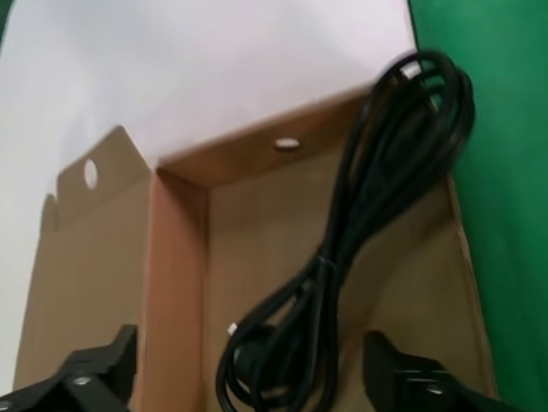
Is point (x=322, y=289) nearer the camera than the box floor at (x=257, y=245), or is it the reverse? Tell me briefly. Point (x=322, y=289), I think.
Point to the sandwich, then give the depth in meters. No sandwich in view, so I can't say.
